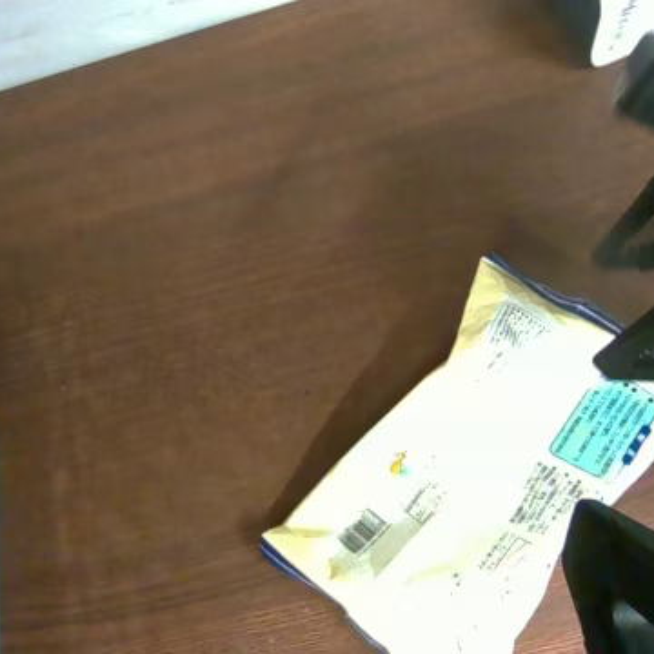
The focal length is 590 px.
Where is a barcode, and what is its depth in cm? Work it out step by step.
Position in the image: (362, 533)
Edge pixels: (346, 548), (379, 516)
Size in pixels = sqrt((379 - 346)**2 + (548 - 516)**2) = 46 px
Physical size ~ 2.5 cm
Distance = focal length * physical size / size in pixels = 590 * 2.5 / 46 = 32.1 cm
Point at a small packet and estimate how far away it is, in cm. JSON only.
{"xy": [424, 535], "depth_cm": 31.4}
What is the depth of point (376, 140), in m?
0.423
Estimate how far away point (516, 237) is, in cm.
38.3
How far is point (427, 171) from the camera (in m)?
0.408
